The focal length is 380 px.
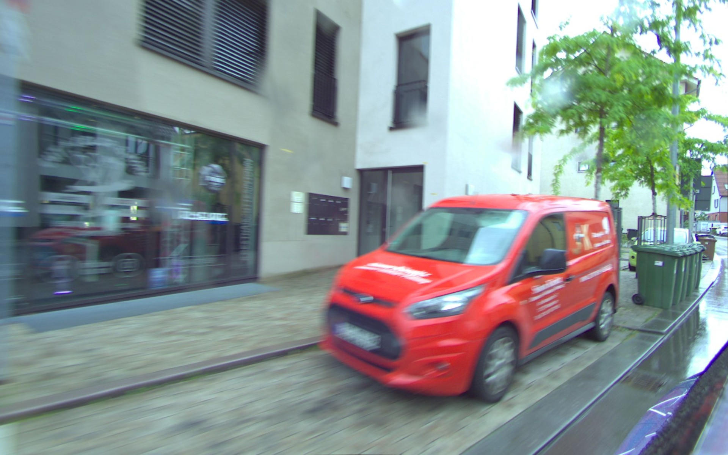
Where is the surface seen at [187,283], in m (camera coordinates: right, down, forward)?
(-3.09, 1.04, 6.76)

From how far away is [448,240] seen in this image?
17.3 ft

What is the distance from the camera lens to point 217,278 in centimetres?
750

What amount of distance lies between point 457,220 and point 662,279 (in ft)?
14.4

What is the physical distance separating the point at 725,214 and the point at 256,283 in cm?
9327

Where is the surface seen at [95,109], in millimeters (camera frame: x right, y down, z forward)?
(-3679, -1527, 5257)

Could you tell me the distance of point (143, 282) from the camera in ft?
18.9

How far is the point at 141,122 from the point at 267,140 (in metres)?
2.26

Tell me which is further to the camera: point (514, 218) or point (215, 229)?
point (215, 229)

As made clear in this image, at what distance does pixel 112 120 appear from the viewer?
5.59 meters

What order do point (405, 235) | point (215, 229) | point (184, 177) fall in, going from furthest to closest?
1. point (215, 229)
2. point (184, 177)
3. point (405, 235)

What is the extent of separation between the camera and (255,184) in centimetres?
770

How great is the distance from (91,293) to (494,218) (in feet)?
19.3

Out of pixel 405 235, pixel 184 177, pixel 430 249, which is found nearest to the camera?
pixel 430 249

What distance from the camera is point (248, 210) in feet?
23.8

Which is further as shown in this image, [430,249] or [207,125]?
[207,125]

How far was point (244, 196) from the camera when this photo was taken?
7.13 meters

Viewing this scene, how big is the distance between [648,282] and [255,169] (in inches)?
303

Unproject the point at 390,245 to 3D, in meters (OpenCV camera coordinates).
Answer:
(0.36, 0.25, 4.40)

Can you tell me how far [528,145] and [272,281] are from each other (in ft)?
42.5

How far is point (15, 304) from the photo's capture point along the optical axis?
4.76 meters

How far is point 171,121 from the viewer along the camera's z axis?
233 inches

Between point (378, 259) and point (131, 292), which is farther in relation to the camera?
point (131, 292)
